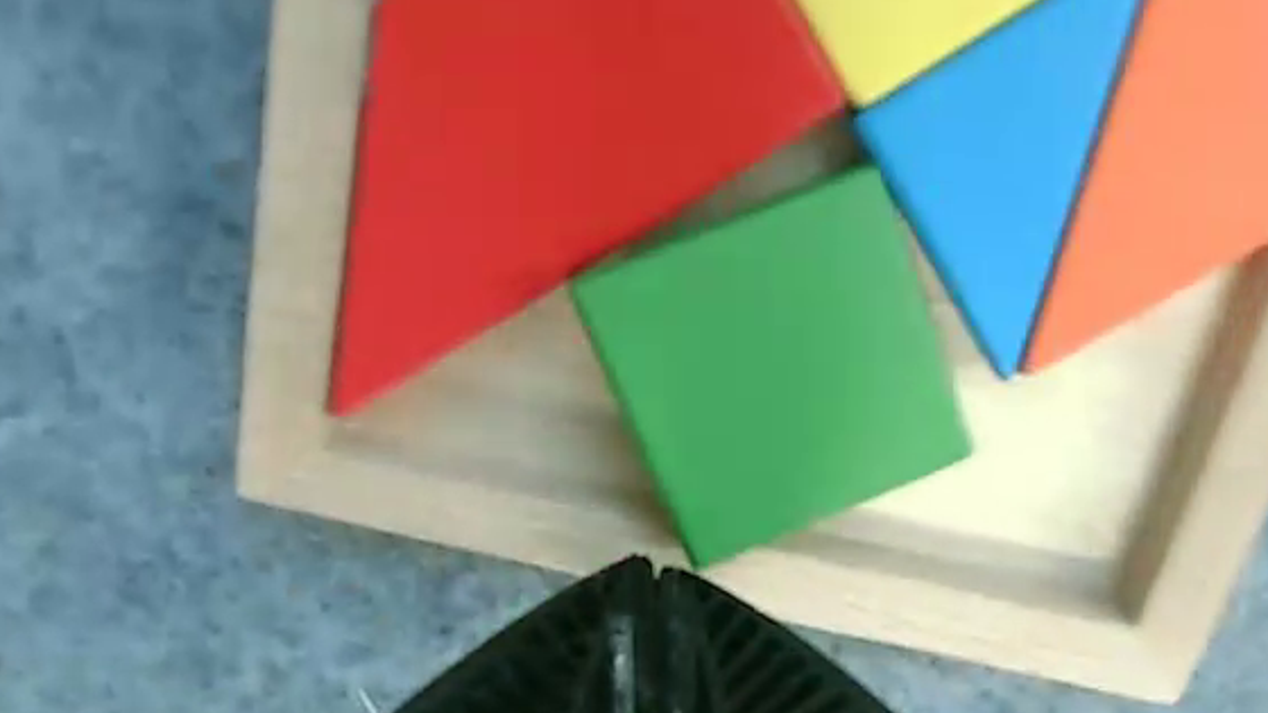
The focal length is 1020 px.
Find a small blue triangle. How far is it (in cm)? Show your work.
Position in the image: (1006, 136)
Endpoints: (895, 93), (1091, 158)
Size in the image = sqrt((1091 - 895)**2 + (158 - 93)**2) = 206 px
True size ~ 2.2 cm
Distance from the camera = focal length * true size / size in the image = 1020 * 2.2 / 206 = 10.9 cm
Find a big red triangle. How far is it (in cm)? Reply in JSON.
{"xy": [544, 107], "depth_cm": 10.6}
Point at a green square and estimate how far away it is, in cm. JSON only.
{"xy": [768, 365], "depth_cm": 11.3}
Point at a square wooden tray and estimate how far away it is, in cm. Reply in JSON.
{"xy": [288, 340], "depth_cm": 11.7}
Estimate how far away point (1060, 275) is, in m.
0.111
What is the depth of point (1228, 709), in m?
0.138
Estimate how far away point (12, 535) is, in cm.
13.3
